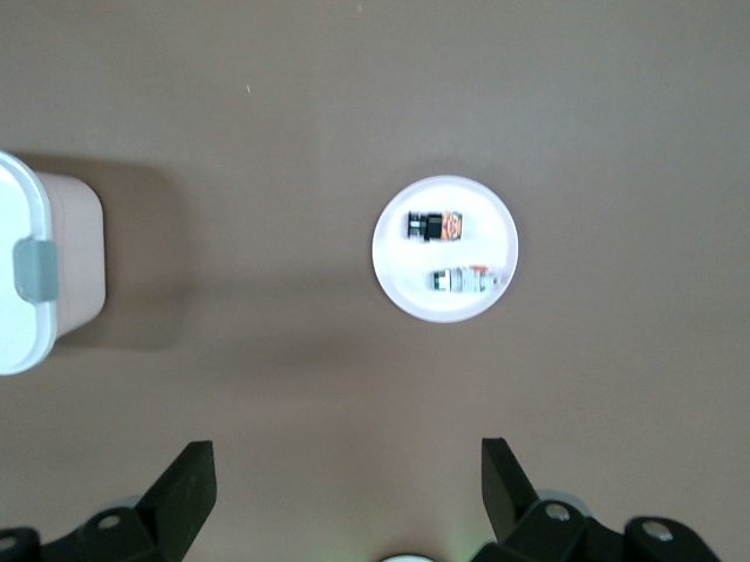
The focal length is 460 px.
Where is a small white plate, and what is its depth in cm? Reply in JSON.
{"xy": [399, 275], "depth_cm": 59.7}
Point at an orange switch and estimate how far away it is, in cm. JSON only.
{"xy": [437, 225], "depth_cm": 58.1}
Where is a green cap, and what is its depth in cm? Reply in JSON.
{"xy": [463, 281], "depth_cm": 56.2}
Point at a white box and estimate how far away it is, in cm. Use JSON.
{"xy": [36, 275], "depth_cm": 45.8}
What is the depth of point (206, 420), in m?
0.65
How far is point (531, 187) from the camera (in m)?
0.57
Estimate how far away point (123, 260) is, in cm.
61.4
